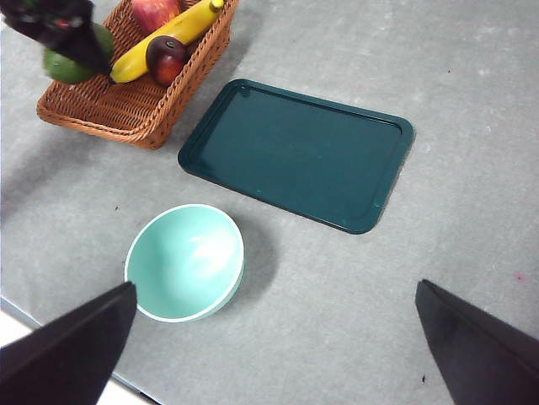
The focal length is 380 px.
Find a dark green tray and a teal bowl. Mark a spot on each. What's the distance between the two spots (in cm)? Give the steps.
Dark green tray: pixel (321, 159), depth ≈ 46.1 cm
Teal bowl: pixel (184, 263), depth ≈ 42.3 cm
Gap in the image plane ≈ 19.8 cm
Depth gap = 46.1 − 42.3 = 3.8 cm
Straight-line distance = √(gap in the image plane² + depth gap²) = √(19.8² + 3.8²) = 20.2 cm
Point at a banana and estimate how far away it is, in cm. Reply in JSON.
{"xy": [188, 25], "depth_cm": 53.9}
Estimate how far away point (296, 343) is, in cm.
36.7
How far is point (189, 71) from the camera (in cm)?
48.9
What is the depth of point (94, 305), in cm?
10.3
